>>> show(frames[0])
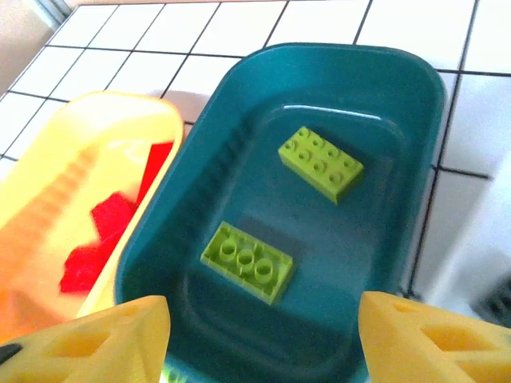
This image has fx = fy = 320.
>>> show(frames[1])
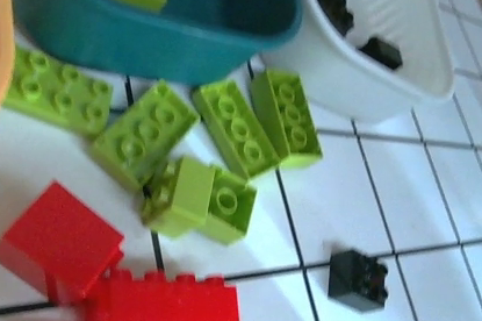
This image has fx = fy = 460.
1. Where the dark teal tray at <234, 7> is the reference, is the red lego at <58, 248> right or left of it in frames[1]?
left
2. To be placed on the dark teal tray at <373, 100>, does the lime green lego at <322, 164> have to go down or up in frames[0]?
up
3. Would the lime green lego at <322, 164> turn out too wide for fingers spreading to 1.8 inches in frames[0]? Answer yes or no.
No.
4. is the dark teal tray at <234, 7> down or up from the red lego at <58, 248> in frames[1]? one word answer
up
